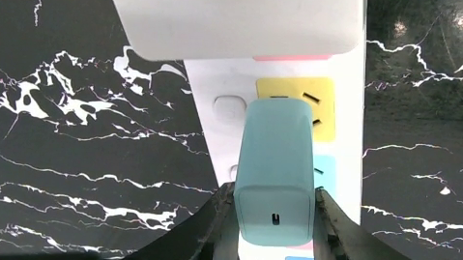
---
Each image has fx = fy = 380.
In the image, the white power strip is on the right.
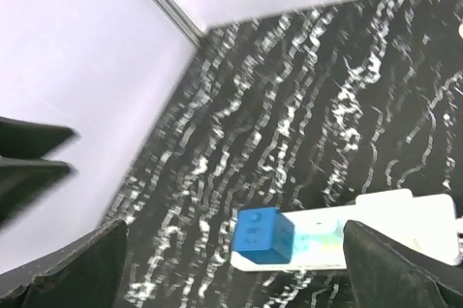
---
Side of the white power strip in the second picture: right.
